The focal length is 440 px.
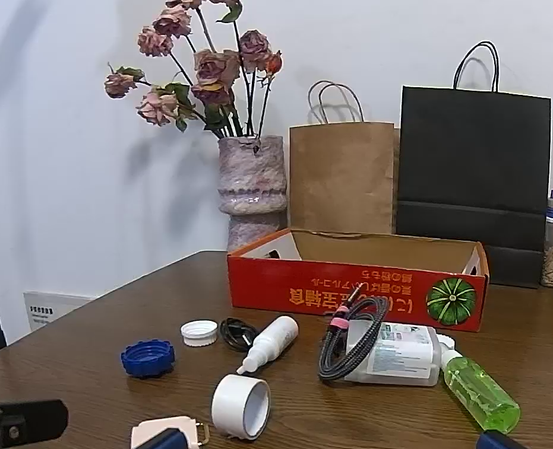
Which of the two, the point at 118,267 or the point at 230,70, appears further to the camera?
the point at 118,267

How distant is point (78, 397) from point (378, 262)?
0.531 metres

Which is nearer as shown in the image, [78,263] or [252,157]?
[252,157]

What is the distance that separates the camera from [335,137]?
82.2 cm

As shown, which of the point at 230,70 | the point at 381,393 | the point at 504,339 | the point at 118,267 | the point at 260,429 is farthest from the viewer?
the point at 118,267

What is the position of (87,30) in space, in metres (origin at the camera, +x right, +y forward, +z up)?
(-0.539, 1.090, 0.576)

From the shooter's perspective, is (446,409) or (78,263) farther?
(78,263)

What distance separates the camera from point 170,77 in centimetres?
100.0

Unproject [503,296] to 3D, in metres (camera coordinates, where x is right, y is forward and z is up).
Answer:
(0.349, 0.613, -0.101)

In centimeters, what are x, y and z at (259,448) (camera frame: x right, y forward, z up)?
(-1.5, 28.8, -15.9)

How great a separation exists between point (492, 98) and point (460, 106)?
57 mm

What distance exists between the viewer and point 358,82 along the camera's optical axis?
84.5cm

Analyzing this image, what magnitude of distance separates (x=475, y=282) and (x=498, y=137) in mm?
318

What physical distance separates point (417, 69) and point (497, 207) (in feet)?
1.038

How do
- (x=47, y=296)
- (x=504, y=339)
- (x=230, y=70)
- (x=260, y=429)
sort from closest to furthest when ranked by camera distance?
1. (x=260, y=429)
2. (x=504, y=339)
3. (x=230, y=70)
4. (x=47, y=296)

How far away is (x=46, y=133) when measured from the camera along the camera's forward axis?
3.919ft

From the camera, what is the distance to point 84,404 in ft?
1.170

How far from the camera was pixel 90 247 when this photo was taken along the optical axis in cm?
118.2

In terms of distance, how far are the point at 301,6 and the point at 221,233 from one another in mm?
538

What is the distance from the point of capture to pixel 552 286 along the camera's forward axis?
25.57 inches

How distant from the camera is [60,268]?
4.098 ft

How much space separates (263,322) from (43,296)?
1069 millimetres

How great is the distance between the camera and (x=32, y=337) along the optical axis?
0.527m
